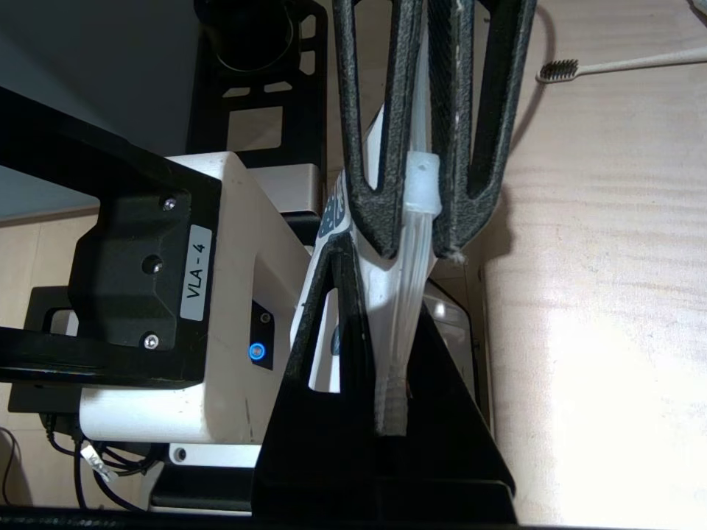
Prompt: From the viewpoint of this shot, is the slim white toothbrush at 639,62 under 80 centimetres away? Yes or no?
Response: Yes.

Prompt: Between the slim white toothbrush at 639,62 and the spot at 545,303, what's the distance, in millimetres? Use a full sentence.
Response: A string stretched from the slim white toothbrush at 639,62 to the spot at 545,303 would measure 181 millimetres.

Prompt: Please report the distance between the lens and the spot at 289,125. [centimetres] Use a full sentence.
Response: The depth of the spot at 289,125 is 50.0 centimetres.

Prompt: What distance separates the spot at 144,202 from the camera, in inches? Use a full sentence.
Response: The spot at 144,202 lies at roughly 7.9 inches from the camera.

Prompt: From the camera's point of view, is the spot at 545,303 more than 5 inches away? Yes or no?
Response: Yes.

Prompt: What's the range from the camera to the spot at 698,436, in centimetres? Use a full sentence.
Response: The depth of the spot at 698,436 is 26.6 centimetres.

